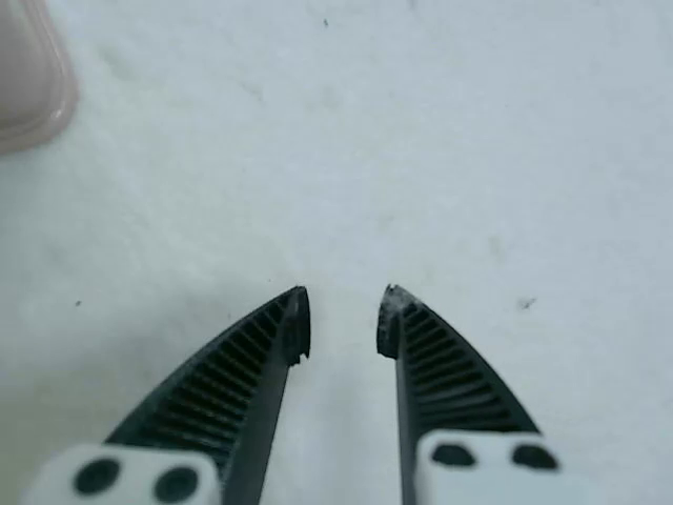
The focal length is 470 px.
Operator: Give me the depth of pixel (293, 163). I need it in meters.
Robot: Pixel (293, 163) sits about 0.176 meters away.
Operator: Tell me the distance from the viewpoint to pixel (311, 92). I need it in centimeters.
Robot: Roughly 18.2 centimeters from the viewpoint.
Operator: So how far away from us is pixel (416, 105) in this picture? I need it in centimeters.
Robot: It's about 19.3 centimeters away.
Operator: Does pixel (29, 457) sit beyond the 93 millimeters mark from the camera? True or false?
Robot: true
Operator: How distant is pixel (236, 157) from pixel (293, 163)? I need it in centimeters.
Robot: I'd say 2.1 centimeters.
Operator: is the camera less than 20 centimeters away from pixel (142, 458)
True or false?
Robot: true
